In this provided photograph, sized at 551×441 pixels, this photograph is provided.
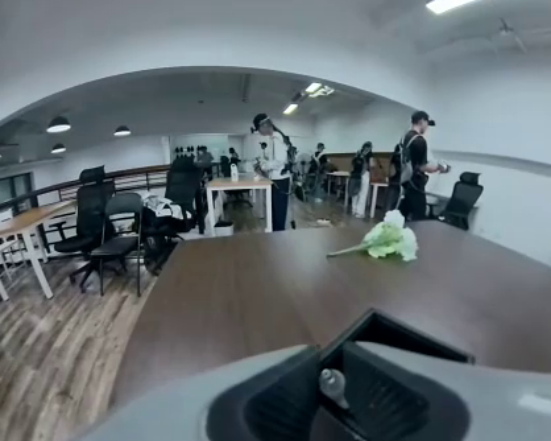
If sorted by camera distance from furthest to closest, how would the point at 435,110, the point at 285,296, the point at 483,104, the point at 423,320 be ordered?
the point at 435,110
the point at 483,104
the point at 285,296
the point at 423,320

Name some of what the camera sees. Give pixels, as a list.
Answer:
- pen [330, 383]

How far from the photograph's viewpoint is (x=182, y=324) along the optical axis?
1.027ft

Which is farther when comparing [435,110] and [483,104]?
[435,110]

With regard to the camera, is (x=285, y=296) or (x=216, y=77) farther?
(x=216, y=77)

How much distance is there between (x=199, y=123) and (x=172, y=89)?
1.220m

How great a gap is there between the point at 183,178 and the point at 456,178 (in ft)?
13.033

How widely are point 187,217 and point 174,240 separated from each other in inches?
19.93

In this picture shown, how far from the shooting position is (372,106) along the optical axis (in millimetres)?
4154

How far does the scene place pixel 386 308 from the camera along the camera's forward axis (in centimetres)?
30.8

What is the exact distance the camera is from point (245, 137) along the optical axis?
6052mm

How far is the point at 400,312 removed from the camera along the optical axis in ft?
0.958

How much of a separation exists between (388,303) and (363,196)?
362.9 cm

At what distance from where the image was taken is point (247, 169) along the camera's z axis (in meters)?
4.934

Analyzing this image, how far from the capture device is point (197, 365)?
0.770 feet

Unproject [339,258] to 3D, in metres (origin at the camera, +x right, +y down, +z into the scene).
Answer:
(0.175, 0.103, 0.524)

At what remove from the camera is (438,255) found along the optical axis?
0.492 metres

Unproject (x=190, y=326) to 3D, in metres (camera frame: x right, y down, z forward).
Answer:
(-0.150, 0.172, 0.307)
